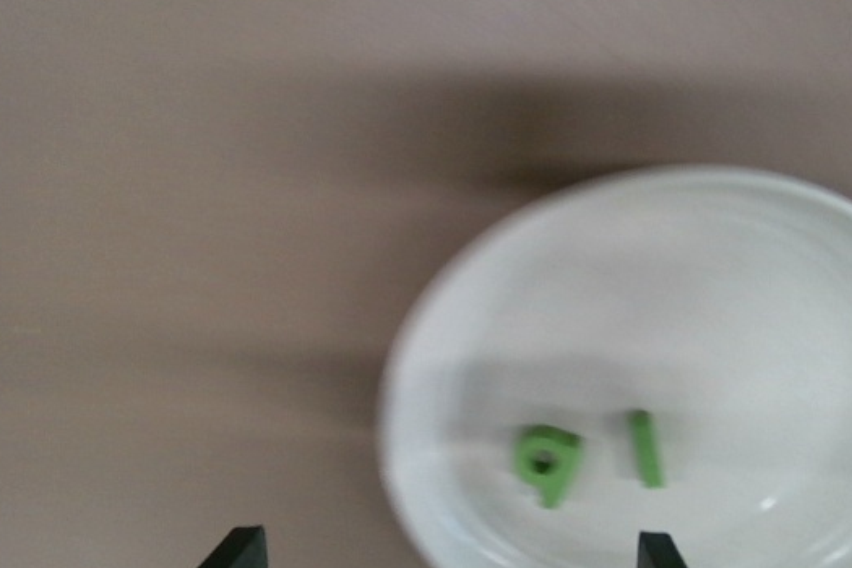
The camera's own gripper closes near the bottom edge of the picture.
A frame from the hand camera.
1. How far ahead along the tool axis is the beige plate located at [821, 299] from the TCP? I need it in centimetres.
4.9
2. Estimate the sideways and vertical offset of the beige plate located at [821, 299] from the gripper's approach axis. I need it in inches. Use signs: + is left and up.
(-4.7, 2.4)
